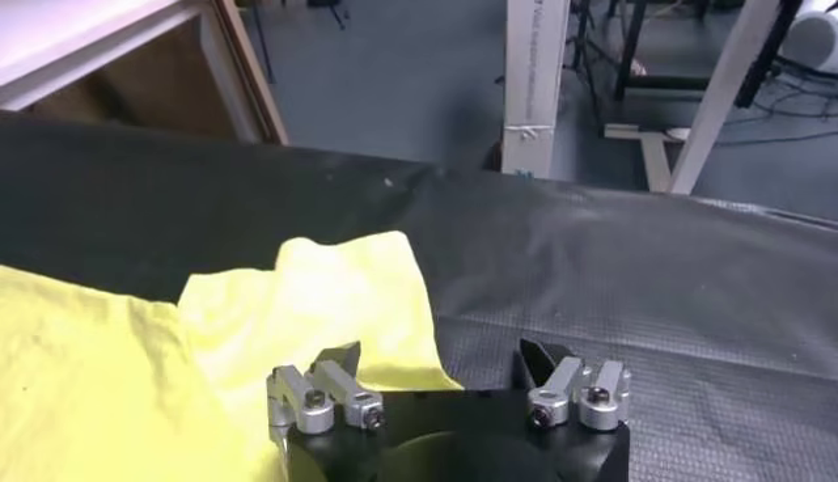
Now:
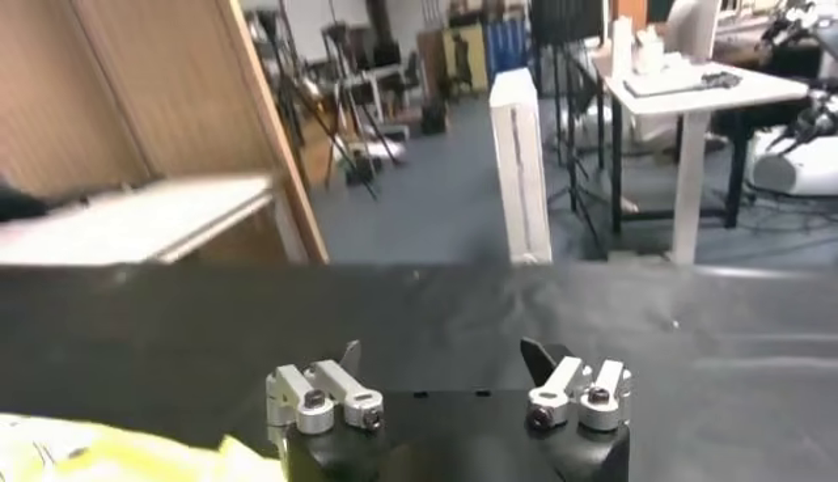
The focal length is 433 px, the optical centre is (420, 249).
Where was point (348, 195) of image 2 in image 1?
[308, 18]
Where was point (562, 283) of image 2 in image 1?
[633, 231]
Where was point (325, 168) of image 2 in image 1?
out of view
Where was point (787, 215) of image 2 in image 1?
[807, 96]
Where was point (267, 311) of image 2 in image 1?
[143, 225]
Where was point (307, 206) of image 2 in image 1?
[243, 32]
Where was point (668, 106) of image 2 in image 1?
out of view
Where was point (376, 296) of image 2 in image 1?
[321, 218]
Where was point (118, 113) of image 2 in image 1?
out of view
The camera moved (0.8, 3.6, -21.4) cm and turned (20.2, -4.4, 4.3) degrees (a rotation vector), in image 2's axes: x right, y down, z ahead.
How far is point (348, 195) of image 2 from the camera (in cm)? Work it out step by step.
Same point in image 1: (308, 18)
Lens distortion: small
With the camera's turn undone = (308, 18) rotated by (-20.2, 4.4, -4.3) degrees = (343, 198)
Parallax in x = 343 - 348 = -5 px, too small to triangulate
Depth ≈ 362.1 cm
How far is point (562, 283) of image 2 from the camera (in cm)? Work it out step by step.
Same point in image 1: (633, 231)
Lens distortion: small
With the camera's turn undone = (633, 231) rotated by (-20.2, 4.4, -4.3) degrees = (691, 372)
Parallax in x = 691 - 562 = 129 px
Pixels from centre = 691 - 420 = 271 px
Depth = (focal length × move right - pixels from centre × move ahead) / parallax = (433 × 0.8 - 271 × (-21.4)) / 129 = (346.4 - (-5799.4)) / 129 = 6145.8 / 129 = 47.6 cm
